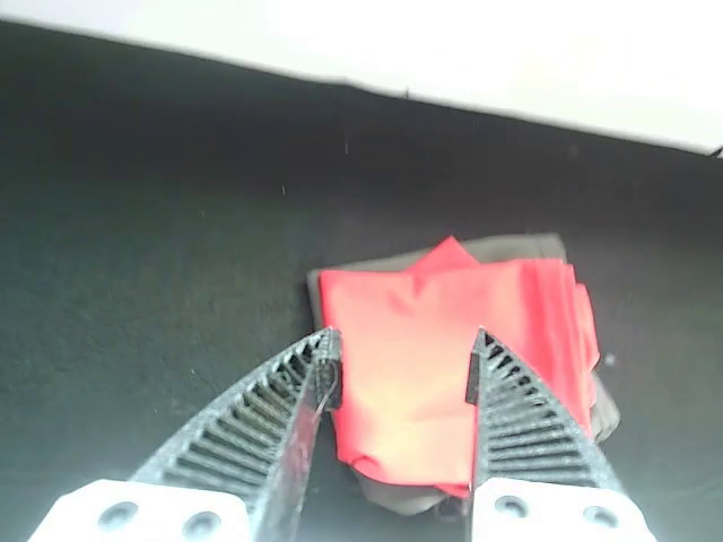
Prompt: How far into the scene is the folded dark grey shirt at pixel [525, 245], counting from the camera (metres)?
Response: 0.407m.

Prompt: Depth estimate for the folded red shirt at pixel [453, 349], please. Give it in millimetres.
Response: The camera is 323mm from the folded red shirt at pixel [453, 349].

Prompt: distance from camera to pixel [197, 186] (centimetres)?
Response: Approximately 37.2cm.

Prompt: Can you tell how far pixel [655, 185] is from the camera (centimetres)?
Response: I'd estimate 47.3cm.

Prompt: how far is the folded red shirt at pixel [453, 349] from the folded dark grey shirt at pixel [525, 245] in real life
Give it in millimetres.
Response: About 131mm, straight-line.

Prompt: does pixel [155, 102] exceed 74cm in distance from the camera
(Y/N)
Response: N.

